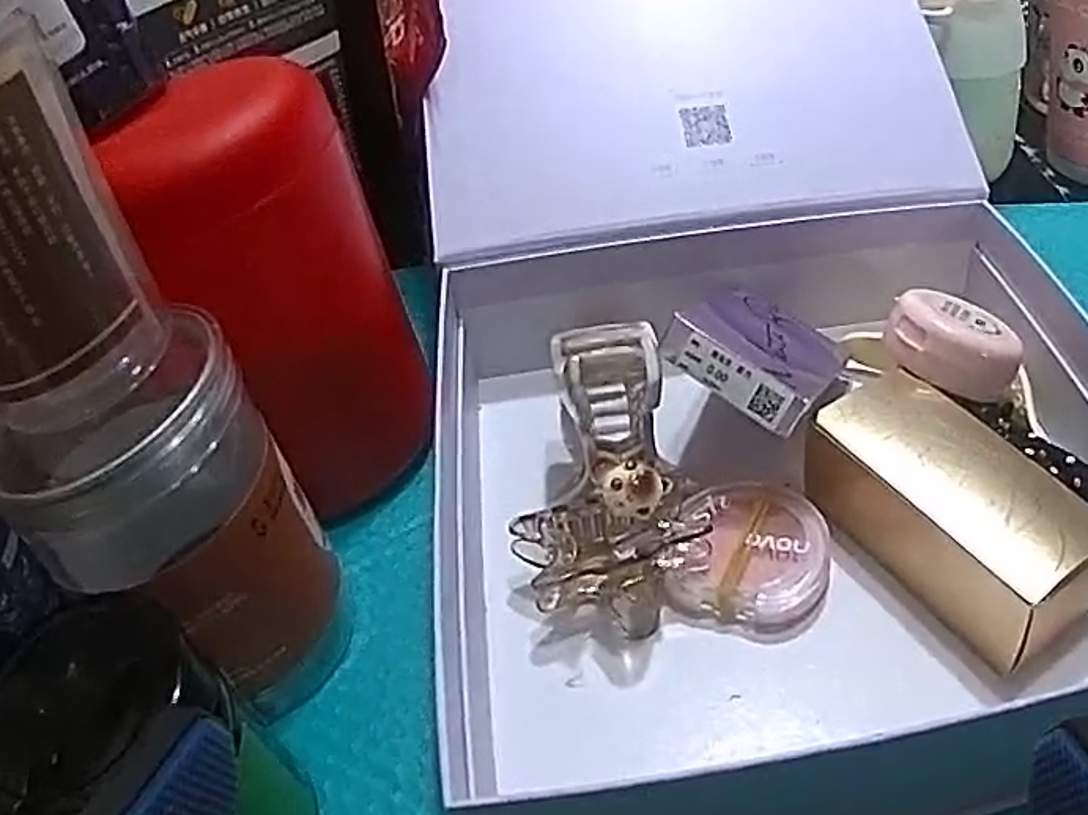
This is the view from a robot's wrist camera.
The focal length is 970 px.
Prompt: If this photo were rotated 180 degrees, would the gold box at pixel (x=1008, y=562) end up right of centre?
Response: no

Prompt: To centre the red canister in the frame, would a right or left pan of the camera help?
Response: left

